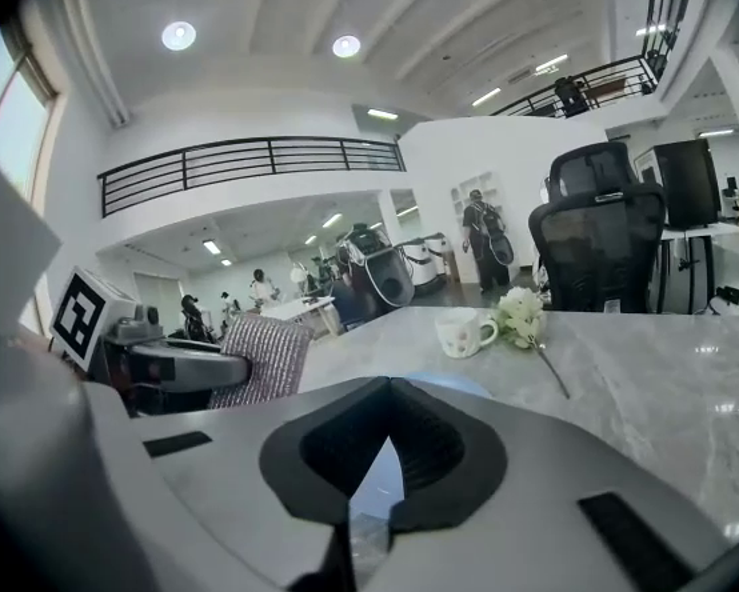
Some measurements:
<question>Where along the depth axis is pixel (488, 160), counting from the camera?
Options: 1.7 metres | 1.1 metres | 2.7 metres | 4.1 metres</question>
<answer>2.7 metres</answer>
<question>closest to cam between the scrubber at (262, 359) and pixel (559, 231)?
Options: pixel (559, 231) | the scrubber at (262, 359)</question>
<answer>the scrubber at (262, 359)</answer>
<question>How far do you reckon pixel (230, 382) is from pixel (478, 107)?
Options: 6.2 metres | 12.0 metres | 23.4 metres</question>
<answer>6.2 metres</answer>
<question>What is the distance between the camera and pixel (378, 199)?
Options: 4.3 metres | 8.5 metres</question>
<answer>4.3 metres</answer>
